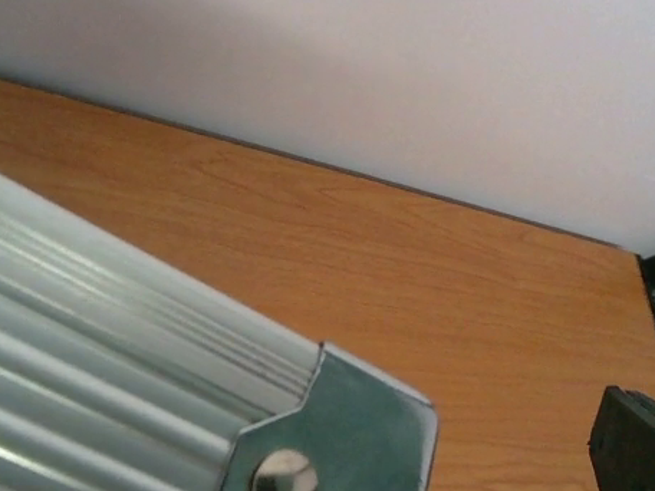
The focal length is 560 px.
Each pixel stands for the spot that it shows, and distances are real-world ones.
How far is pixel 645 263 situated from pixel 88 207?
50.7cm

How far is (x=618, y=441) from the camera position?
88mm

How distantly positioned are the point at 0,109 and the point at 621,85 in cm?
34.6

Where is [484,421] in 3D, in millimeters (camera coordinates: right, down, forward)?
(100, 112, 362)

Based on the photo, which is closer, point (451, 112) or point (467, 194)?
point (451, 112)

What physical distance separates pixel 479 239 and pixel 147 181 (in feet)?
0.800

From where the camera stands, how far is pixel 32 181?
29.2 centimetres

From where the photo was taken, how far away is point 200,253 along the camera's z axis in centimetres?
31.9

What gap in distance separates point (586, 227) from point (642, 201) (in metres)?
0.053

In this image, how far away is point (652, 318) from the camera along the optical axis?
48.8 cm

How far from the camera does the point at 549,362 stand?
16.09 inches

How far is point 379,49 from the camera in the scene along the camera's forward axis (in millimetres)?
294

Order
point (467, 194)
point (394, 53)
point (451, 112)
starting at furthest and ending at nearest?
1. point (467, 194)
2. point (451, 112)
3. point (394, 53)

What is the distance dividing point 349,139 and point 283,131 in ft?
0.144

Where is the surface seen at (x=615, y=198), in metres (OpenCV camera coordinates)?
(0.227, -0.037, 0.441)

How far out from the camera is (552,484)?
0.367 m

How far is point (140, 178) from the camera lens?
32.0cm

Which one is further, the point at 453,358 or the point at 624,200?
the point at 624,200

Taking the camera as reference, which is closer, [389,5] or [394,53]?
[389,5]

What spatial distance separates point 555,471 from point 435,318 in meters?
0.126

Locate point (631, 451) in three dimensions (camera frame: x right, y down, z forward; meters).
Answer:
(0.045, 0.031, 0.084)

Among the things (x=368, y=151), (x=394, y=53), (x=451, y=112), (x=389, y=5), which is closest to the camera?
(x=389, y=5)

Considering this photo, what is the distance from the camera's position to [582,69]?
11.97 inches
